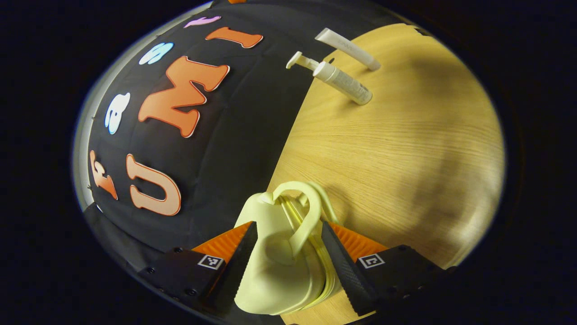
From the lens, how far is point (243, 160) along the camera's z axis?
0.62 m

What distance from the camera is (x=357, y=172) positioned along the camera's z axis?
23.3cm

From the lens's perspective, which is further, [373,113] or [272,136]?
[272,136]

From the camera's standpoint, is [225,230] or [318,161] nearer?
[318,161]

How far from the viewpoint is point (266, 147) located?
65.4 cm

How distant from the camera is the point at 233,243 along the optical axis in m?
0.09

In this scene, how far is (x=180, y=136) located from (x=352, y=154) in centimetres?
62.9

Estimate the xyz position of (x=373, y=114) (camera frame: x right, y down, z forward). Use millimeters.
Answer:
(166, -111, 231)

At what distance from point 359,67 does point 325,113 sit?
0.698 ft

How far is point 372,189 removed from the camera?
0.634 feet

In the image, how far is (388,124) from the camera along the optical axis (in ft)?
0.64

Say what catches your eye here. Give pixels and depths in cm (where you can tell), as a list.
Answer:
- pale yellow suitcase (279, 271)
- wooden table (405, 171): 14.7 cm
- white tube (349, 44)
- white pump bottle (340, 81): 21.9 cm

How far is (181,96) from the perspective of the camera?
424mm

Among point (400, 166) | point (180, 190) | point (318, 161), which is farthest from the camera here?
point (180, 190)

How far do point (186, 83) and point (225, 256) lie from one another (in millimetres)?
710

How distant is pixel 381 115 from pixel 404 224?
210 mm

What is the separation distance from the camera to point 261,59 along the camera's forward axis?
0.51 metres

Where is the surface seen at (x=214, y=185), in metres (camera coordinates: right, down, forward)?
(-0.337, 0.105, 0.593)
